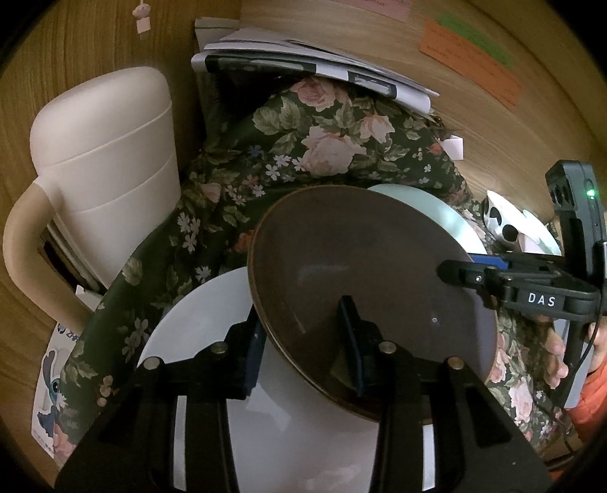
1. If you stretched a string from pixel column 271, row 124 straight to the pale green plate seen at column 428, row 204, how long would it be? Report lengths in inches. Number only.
8.3
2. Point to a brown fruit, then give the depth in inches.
Can't see any brown fruit.
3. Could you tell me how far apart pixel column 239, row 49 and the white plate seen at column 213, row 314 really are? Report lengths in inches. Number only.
7.2
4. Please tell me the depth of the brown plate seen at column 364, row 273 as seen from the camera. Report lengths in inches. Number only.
6.4
